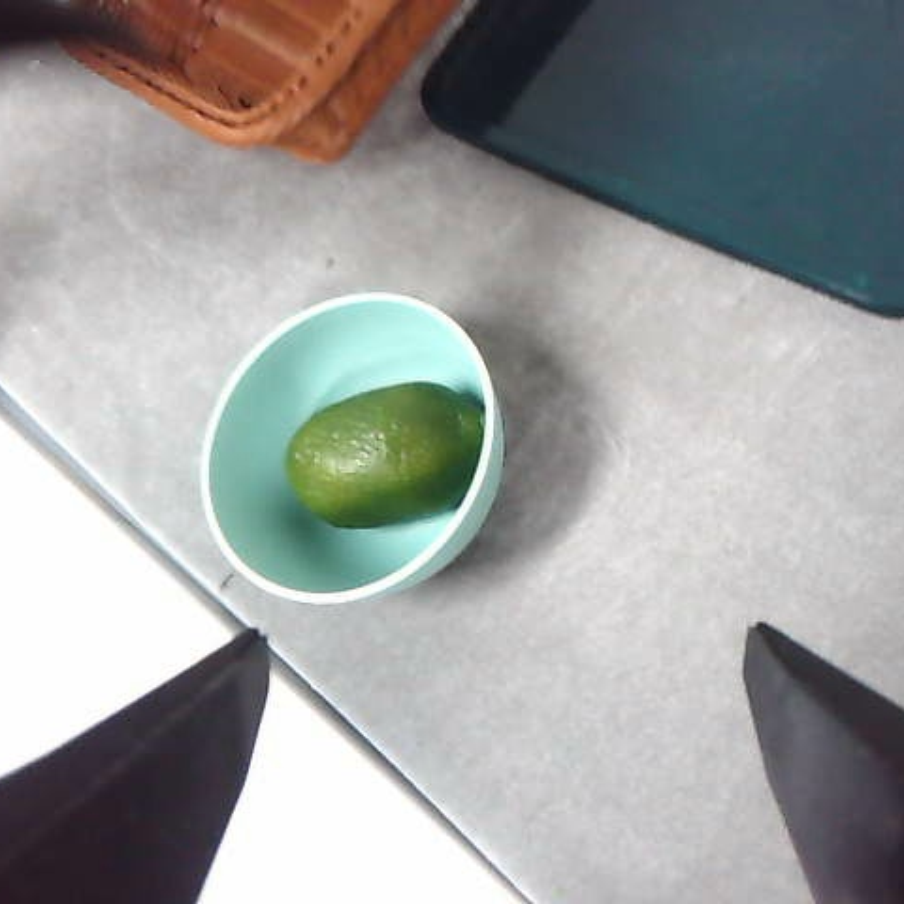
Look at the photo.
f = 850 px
Which sideways direction, right or left, would bring the gripper nearer to the avocado as the camera sees it?
A: right B: left
=> B
A person stands in front of the camera, facing it. Which of their hands, right or left, is farther from the bowl at column 257, row 443?
A: right B: left
=> B
